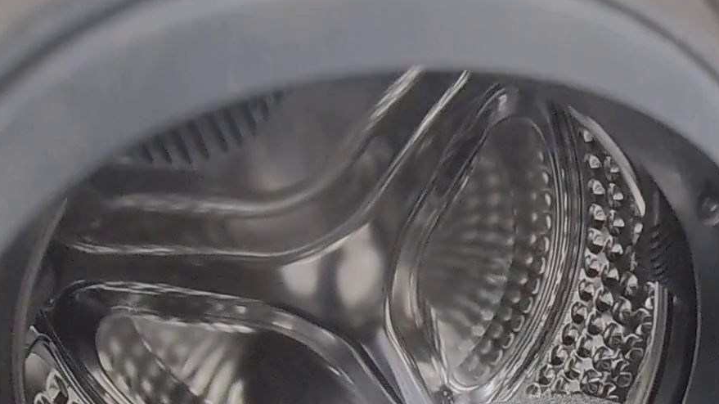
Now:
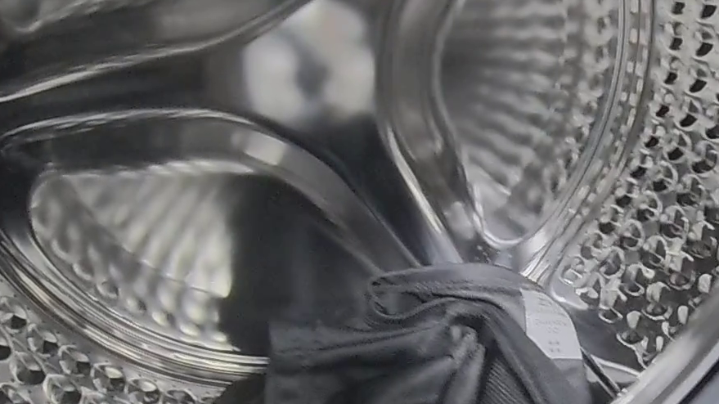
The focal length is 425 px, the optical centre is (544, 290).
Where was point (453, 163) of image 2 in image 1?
[430, 334]
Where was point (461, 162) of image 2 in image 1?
[436, 332]
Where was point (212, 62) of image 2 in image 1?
[264, 261]
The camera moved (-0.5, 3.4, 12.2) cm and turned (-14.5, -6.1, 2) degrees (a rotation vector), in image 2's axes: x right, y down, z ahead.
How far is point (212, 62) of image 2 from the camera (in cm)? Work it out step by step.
In image 1: (264, 261)
Lens distortion: too large to triangulate
Depth by eye ≈ 18.0 cm
